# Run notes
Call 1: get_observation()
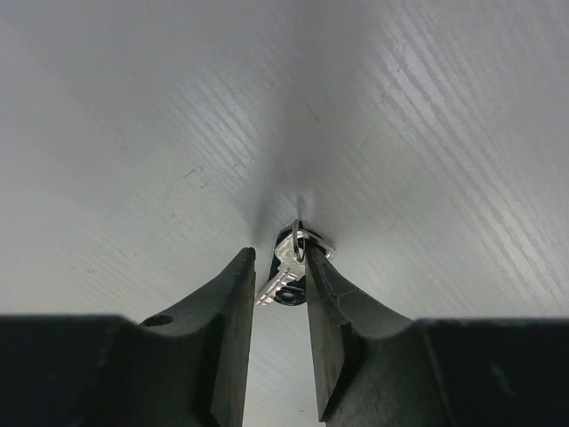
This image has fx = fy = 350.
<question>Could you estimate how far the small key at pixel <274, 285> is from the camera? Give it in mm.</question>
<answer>Judging by eye, the small key at pixel <274, 285> is 160 millimeters from the camera.</answer>
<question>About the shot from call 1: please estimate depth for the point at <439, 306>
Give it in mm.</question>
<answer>Relative to the camera, the point at <439, 306> sits at a depth of 165 millimeters.</answer>
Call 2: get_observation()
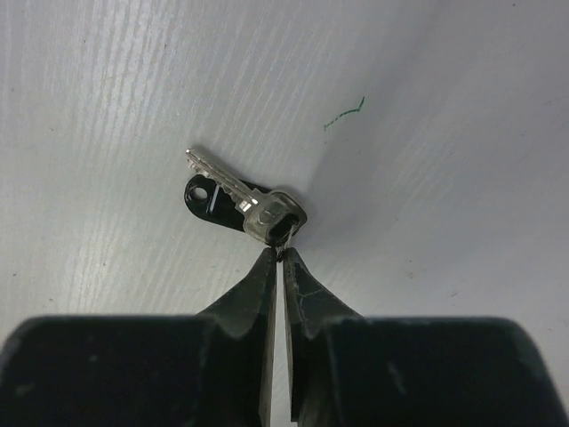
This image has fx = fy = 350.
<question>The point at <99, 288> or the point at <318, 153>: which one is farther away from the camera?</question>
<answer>In terms of distance to the camera, between the point at <99, 288> and the point at <318, 153> the larger belongs to the point at <99, 288>.</answer>
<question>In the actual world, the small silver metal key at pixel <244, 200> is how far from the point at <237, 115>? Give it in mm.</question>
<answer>Measured in 3D, the distance from the small silver metal key at pixel <244, 200> to the point at <237, 115> is 33 millimeters.</answer>
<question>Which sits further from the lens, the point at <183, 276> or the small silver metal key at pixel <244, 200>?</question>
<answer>When the small silver metal key at pixel <244, 200> and the point at <183, 276> are compared by camera distance, the farther is the point at <183, 276>.</answer>
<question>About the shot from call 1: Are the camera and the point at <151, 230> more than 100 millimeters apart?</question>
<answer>Yes</answer>
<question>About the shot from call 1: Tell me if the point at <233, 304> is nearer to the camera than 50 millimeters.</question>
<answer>No</answer>
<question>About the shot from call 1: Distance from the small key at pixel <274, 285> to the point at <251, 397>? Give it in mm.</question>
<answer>A string stretched from the point at <251, 397> to the small key at pixel <274, 285> would measure 120 millimeters.</answer>
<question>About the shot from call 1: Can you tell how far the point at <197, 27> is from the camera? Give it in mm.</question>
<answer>The point at <197, 27> has a depth from the camera of 106 millimeters.</answer>
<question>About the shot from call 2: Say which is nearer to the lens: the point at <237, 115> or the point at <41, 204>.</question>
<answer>In the comparison between the point at <237, 115> and the point at <41, 204>, the closer to the camera is the point at <237, 115>.</answer>
